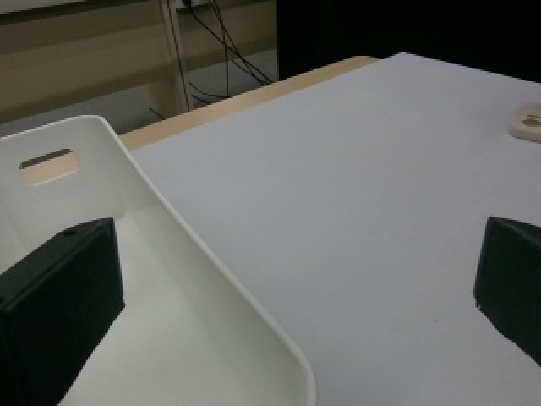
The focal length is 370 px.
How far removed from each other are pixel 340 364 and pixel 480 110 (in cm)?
40.1

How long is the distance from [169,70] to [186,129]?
1312 mm

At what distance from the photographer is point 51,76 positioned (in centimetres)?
142.4

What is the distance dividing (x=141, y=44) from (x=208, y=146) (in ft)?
4.441

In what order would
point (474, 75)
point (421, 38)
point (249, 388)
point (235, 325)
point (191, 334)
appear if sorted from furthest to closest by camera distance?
point (421, 38)
point (474, 75)
point (191, 334)
point (249, 388)
point (235, 325)

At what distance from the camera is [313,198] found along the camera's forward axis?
0.340 metres

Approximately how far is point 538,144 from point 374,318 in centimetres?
30.8

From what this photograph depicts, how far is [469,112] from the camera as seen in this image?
466 millimetres

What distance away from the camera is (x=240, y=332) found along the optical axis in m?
0.167

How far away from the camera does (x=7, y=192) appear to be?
10.96 inches

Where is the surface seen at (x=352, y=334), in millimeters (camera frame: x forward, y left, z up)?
(228, -51, -82)

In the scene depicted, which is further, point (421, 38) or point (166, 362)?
point (421, 38)

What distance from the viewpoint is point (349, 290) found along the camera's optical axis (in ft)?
0.837

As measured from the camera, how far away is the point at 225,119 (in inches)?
19.24

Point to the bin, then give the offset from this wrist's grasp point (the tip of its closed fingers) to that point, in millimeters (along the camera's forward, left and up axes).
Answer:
[164, 279], offset (155, 87, -49)

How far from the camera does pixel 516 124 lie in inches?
16.32

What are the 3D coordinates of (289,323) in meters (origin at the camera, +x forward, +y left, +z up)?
(0.236, -0.012, -0.078)

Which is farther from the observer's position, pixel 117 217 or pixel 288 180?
pixel 288 180
